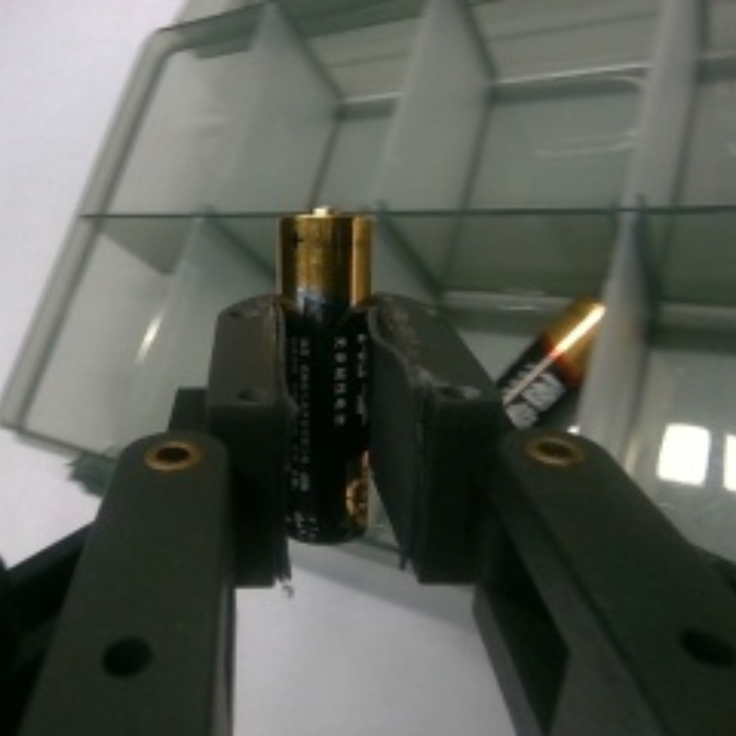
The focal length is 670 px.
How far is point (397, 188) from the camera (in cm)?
14.3
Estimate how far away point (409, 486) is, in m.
0.08
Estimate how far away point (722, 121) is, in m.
0.15
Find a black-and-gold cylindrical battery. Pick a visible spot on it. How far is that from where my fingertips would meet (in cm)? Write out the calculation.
Where the fingertips would meet: at (327, 406), depth ≈ 11.2 cm
Black-and-gold cylindrical battery: at (323, 271), depth ≈ 9.1 cm
Ahead = object depth - fingertip depth = 9.1 - 11.2 = -2.1 cm
Right of the fingertips ≈ -0.2 cm
Down from the fingertips ≈ -2.0 cm
Total distance = √(ahead² + right² + down²) = √((-2.1)² + (-0.2)² + (-2.0)²) = 2.9 cm
